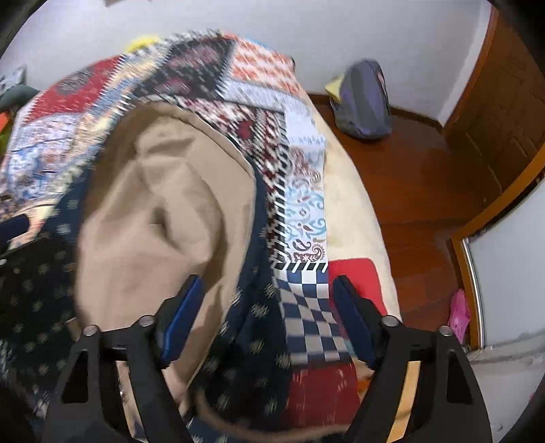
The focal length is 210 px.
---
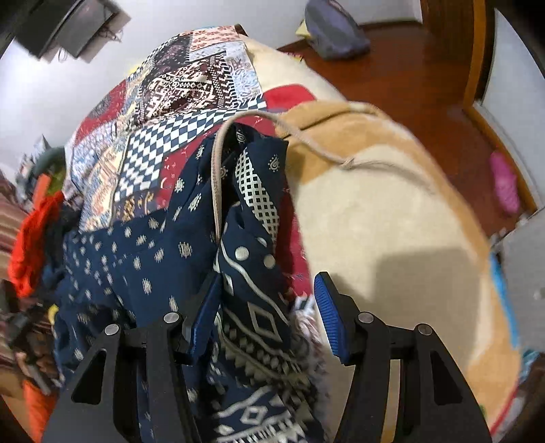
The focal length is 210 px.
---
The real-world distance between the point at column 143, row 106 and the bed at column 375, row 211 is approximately 484 mm.
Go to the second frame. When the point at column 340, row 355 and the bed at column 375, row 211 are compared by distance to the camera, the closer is the point at column 340, row 355.
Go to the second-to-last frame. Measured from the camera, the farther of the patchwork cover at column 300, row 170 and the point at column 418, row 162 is the point at column 418, row 162.
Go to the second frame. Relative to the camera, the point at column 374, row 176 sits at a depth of 133 mm.
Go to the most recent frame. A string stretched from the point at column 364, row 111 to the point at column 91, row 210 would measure 416 mm.
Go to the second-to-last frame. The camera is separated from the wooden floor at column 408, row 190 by 841 mm.
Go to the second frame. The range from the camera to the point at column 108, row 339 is 54 mm.
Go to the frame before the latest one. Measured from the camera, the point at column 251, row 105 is 240 mm away.
